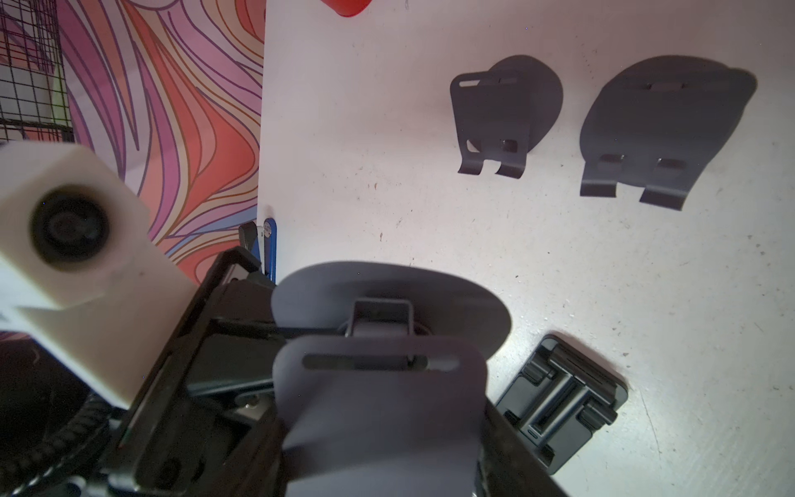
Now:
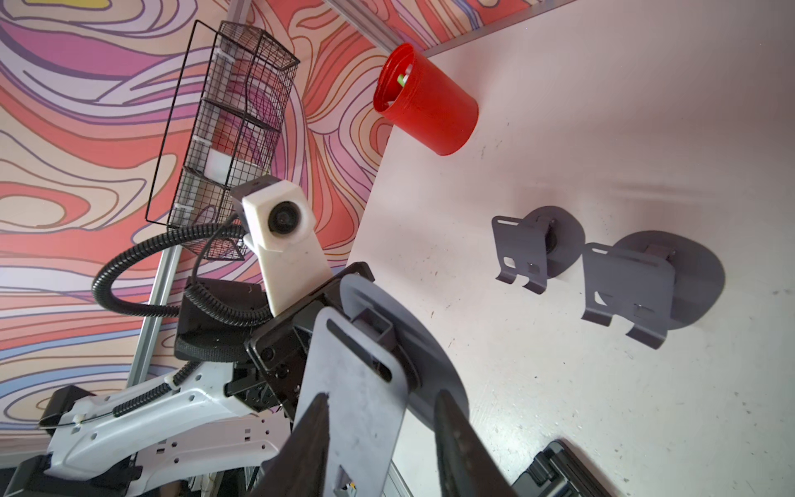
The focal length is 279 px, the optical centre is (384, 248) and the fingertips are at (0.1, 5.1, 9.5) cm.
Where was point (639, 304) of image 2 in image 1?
[660, 157]
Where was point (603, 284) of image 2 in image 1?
[615, 141]
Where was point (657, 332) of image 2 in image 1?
[678, 189]
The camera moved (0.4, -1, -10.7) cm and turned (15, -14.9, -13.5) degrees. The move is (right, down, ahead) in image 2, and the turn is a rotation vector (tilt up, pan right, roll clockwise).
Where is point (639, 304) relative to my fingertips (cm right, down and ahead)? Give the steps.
In image 1: (660, 157)
Lens distortion: small
With the camera's turn undone = (660, 157) rotated by (-15, 14.9, 13.5) degrees = (859, 313)
Shift in x = 859 - 639 = 220 px
Pixels from centre = 859 - 384 = 475 px
Depth = (focal length * move right - pixels from centre * move ahead) / shift = (279 * 0.4 - 475 * (-10.7)) / 220 = (111.6 - (-5082.5)) / 220 = 5194.1 / 220 = 23.6 cm
Right of the camera: about 21.7 cm
Down from the camera: about 4.4 cm
From the fingertips = (right, down, depth) - fingertips = (21.7, 4.4, 23.6) - (0.1, 5.1, 9.5) = (21.6, -0.7, 14.1) cm
Between the fingers? no
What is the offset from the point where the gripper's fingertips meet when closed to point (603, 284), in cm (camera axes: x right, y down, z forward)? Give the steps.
In image 1: (615, 141)
Lens distortion: small
With the camera's turn undone = (615, 141) rotated by (-15, 14.9, 13.5) degrees = (775, 278)
Shift in x = 775 - 603 = 172 px
Pixels from centre = 775 - 384 = 391 px
Depth = (focal length * move right - pixels from centre * move ahead) / shift = (279 * 0.4 - 391 * (-10.7)) / 172 = (111.6 - (-4183.7)) / 172 = 4295.3 / 172 = 25.0 cm
Right of the camera: about 19.8 cm
Down from the camera: about 3.1 cm
From the fingertips = (right, down, depth) - fingertips = (19.8, 3.1, 25.0) - (0.1, 5.1, 9.5) = (19.7, -2.0, 15.5) cm
Between the fingers? no
